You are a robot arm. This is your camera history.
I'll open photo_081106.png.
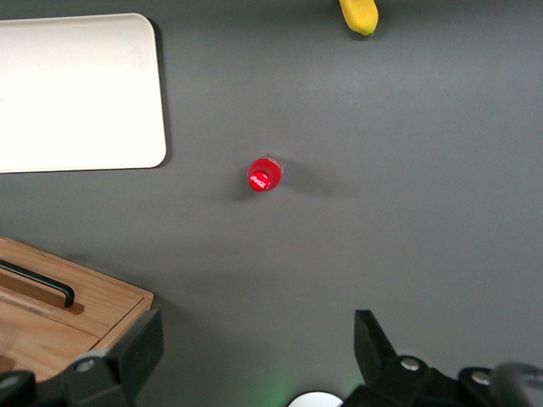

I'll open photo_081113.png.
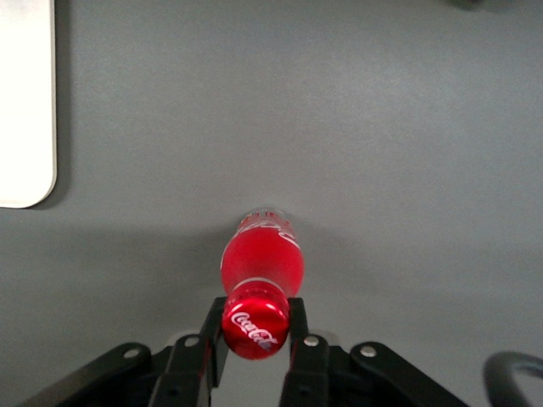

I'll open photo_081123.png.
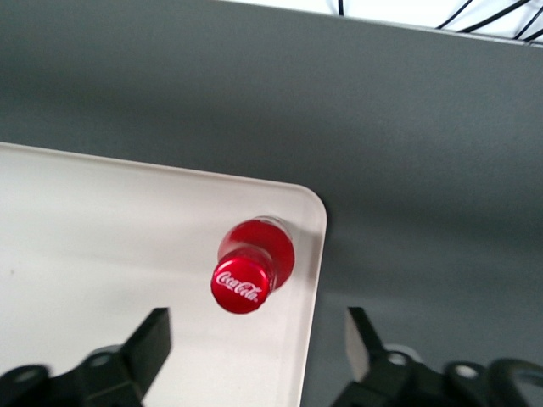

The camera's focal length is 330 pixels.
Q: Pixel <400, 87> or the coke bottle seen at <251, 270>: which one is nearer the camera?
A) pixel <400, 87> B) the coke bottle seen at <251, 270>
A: B) the coke bottle seen at <251, 270>
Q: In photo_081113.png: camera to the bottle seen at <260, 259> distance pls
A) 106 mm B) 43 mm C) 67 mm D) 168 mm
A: D) 168 mm
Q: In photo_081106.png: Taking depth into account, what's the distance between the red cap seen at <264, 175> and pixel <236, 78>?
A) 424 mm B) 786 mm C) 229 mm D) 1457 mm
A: C) 229 mm
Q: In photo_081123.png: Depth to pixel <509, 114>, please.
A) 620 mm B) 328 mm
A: B) 328 mm
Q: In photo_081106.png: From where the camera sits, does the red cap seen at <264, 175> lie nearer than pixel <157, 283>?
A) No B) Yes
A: B) Yes
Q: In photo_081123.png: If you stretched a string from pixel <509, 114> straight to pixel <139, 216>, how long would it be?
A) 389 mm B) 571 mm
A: A) 389 mm
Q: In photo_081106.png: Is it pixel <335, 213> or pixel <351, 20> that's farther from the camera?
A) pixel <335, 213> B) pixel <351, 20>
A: A) pixel <335, 213>
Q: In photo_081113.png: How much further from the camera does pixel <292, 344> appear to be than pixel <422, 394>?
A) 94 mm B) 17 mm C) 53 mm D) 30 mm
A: D) 30 mm
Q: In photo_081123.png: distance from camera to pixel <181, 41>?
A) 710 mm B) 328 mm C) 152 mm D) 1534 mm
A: B) 328 mm
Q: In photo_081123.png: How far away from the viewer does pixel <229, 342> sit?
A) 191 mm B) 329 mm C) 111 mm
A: B) 329 mm
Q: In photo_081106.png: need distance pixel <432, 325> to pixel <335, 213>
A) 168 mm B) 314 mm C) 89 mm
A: B) 314 mm
